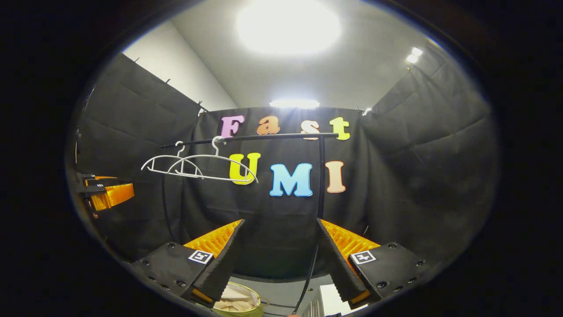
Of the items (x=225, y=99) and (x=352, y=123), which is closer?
(x=352, y=123)

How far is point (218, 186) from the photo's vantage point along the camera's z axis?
1.09 meters

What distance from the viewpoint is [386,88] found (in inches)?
66.39

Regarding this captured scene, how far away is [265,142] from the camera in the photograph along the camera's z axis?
122.5cm

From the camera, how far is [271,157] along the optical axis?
46.12 inches

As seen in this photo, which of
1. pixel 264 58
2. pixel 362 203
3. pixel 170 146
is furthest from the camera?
pixel 264 58

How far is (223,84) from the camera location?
85.26 inches

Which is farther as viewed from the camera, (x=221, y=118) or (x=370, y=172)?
(x=221, y=118)

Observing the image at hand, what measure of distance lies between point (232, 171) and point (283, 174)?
1.421ft

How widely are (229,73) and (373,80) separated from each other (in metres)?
2.49

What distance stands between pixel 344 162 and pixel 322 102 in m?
2.06

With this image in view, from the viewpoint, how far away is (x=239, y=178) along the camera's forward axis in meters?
1.11

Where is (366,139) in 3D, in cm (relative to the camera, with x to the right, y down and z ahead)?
(74.2, -22.3, 108.1)

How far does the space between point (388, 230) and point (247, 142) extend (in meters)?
1.37

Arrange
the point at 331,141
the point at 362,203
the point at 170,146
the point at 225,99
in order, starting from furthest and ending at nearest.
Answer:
the point at 225,99
the point at 331,141
the point at 362,203
the point at 170,146

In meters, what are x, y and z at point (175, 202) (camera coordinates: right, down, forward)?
(-0.969, 0.418, 0.945)

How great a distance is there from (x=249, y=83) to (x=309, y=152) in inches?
80.87

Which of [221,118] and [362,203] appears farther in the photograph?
[221,118]

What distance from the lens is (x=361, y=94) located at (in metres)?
2.09

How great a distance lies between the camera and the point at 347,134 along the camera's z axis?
1.16m

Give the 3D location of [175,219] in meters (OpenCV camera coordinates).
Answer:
(-0.969, 0.593, 0.888)

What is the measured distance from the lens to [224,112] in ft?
4.51

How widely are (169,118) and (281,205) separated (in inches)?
53.20
